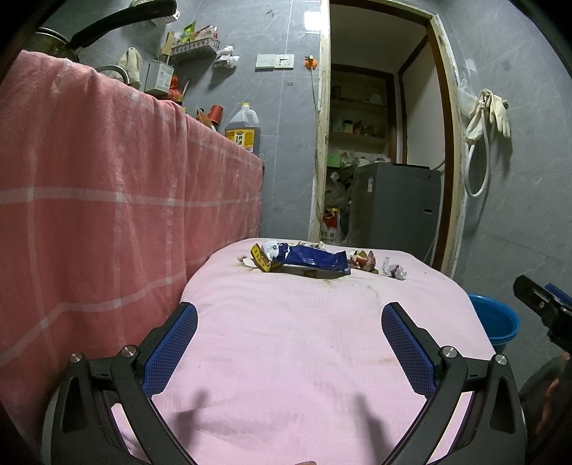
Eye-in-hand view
**Check whether the pink cloth at pixel 304,358 lies at a greater depth than point 324,144. (yes/no)**
No.

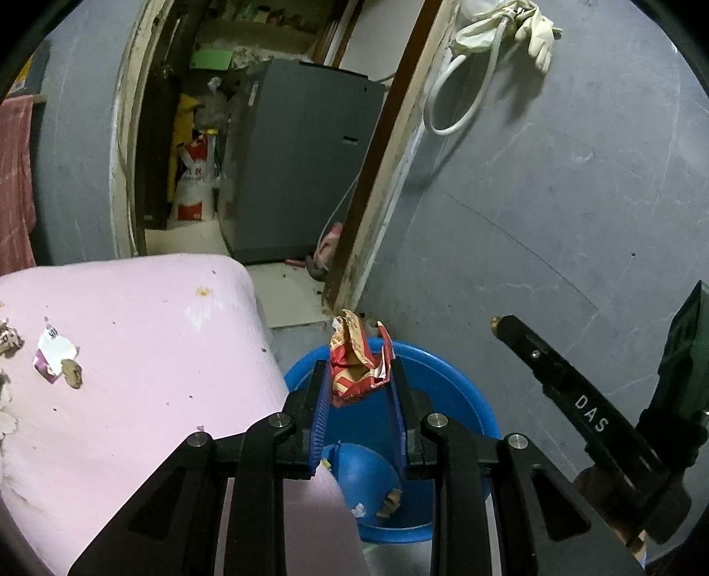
**Check whether the pink quilted cushion at pixel 146,355 lies at a greater depth than the round blue plastic basin at pixel 465,399. (yes/no)**
No.

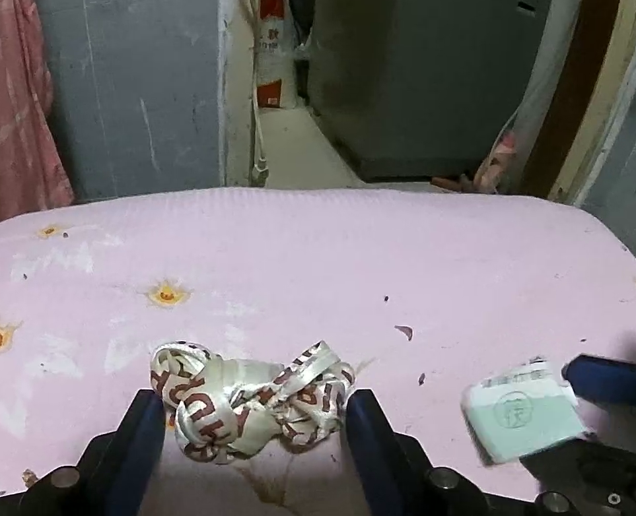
**Check whether point 536,238 lies at a greater depth than the pink flowered cloth at pixel 315,260. (yes/no)**
Yes.

